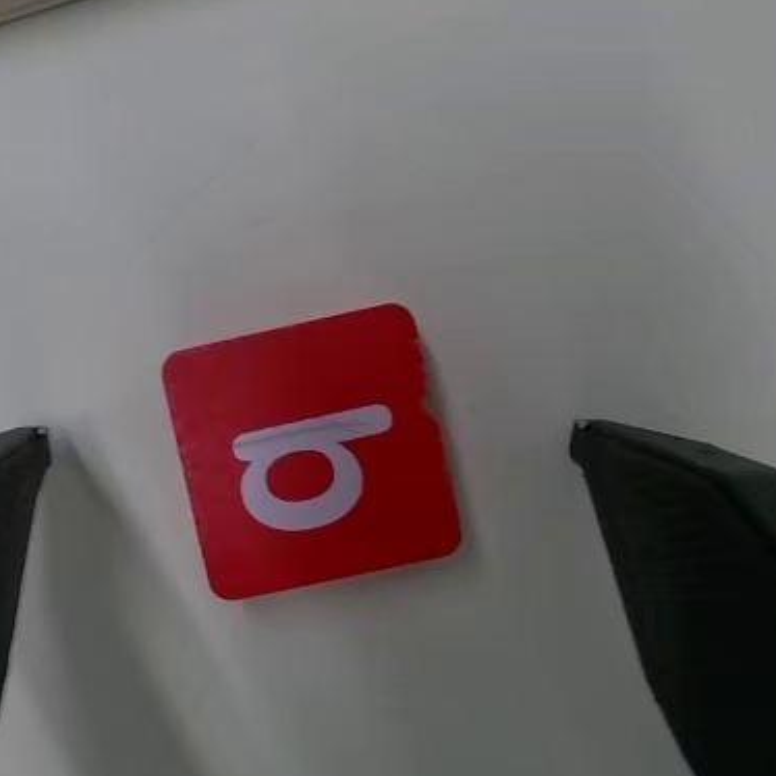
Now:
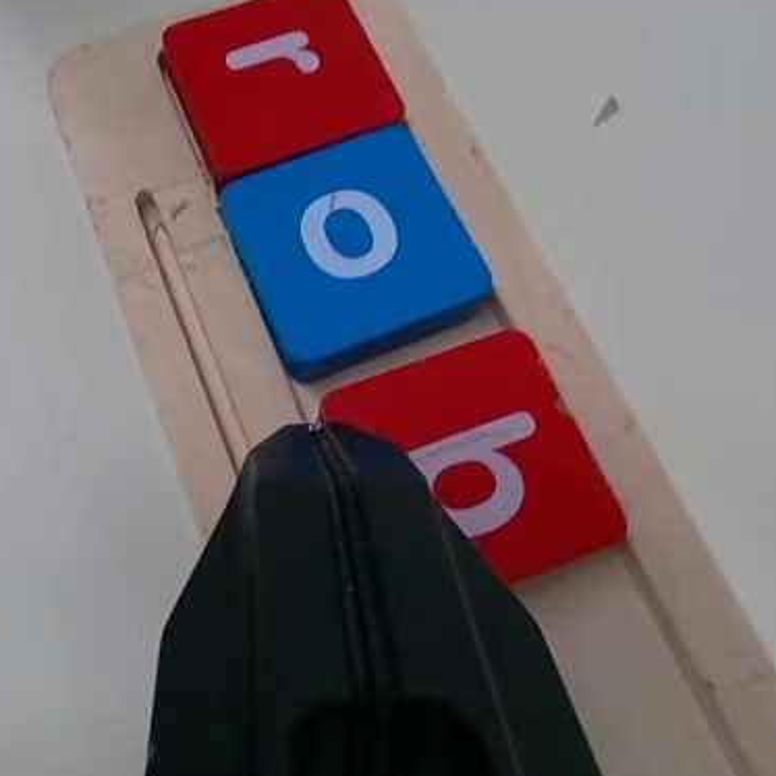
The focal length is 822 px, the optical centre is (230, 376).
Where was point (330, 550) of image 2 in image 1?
on the gripper
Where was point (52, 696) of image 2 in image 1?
out of view
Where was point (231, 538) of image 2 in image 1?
on the gripper
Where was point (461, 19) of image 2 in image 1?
out of view
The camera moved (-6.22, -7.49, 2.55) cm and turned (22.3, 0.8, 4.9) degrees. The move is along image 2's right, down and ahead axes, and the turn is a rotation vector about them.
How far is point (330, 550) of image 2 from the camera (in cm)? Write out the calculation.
In image 1: it moves with the camera, so can't triangulate
Depth by eye: about 6.9 cm
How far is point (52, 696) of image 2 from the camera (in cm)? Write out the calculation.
In image 1: out of view, so can't triangulate
Depth by eye: about 11.5 cm
